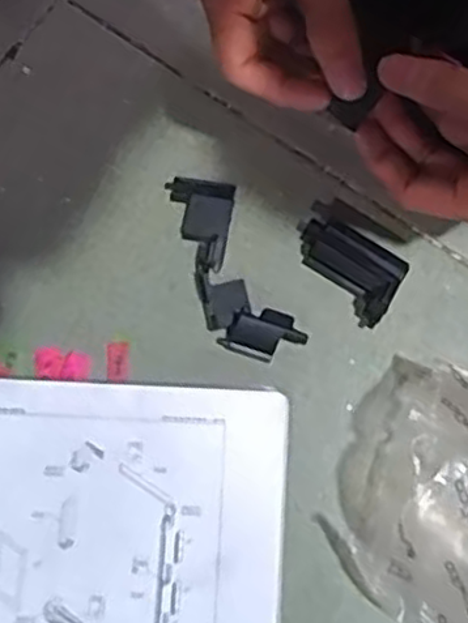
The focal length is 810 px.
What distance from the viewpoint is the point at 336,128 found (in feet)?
1.523

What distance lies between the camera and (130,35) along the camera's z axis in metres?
0.484

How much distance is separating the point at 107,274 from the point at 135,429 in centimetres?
8.9

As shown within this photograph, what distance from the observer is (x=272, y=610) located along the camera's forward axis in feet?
1.359

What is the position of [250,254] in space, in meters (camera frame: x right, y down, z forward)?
(0.009, -0.033, 0.457)

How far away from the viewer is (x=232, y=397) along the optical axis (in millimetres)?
428

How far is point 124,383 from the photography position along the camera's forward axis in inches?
17.09

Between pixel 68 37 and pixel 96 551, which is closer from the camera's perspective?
pixel 96 551

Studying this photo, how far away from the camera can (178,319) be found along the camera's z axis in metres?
0.456

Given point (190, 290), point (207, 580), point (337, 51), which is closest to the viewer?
point (337, 51)

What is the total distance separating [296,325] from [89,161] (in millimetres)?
155

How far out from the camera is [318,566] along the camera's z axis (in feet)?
1.424

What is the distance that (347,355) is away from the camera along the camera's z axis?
44.8 cm

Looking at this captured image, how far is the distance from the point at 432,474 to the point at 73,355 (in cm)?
19.8

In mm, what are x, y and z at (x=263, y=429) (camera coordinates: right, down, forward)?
(15, 58, 425)

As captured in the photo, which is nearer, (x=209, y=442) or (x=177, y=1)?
(x=209, y=442)

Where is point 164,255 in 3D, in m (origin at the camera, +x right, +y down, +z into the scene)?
(-0.039, -0.032, 0.463)

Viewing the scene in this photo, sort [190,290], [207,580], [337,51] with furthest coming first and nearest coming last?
[190,290]
[207,580]
[337,51]

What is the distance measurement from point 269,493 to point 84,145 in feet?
0.726

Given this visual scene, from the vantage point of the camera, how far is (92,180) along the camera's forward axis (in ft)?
1.549

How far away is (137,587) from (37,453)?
8.1 cm

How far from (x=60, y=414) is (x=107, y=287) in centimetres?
7.3
